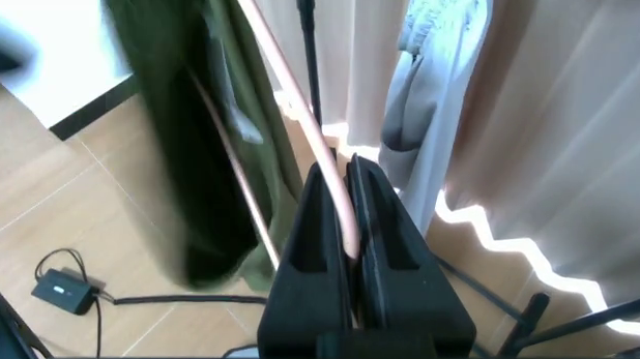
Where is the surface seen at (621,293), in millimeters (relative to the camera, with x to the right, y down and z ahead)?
(881, 332, 972)

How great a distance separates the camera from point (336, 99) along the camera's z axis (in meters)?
1.168

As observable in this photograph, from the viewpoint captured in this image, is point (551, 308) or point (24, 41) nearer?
point (551, 308)

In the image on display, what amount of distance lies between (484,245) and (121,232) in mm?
1351

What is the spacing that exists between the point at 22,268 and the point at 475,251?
168.9cm

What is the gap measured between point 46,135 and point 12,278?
0.716 m

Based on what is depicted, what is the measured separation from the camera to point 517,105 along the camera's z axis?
0.722 m

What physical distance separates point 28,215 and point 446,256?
5.546 ft

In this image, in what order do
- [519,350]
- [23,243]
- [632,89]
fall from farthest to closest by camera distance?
[23,243] → [519,350] → [632,89]

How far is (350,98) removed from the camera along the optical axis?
1096mm

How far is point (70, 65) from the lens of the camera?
1602 millimetres

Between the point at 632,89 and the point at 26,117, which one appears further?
the point at 26,117

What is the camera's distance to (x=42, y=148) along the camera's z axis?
1.582m

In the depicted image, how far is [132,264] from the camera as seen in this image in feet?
4.117

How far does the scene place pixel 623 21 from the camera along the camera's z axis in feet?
1.642

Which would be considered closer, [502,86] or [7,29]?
[502,86]

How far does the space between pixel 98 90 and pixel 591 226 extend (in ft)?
7.016

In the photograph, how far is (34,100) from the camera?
1.592 metres

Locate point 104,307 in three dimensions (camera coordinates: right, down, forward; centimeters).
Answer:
(-77.0, 45.8, 118.0)

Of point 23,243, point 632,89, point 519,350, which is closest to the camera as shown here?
point 632,89

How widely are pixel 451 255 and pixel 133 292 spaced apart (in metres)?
1.121

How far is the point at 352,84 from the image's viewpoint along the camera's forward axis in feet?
3.384

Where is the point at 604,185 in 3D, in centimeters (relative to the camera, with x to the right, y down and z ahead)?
(63.3, 1.4, 74.2)
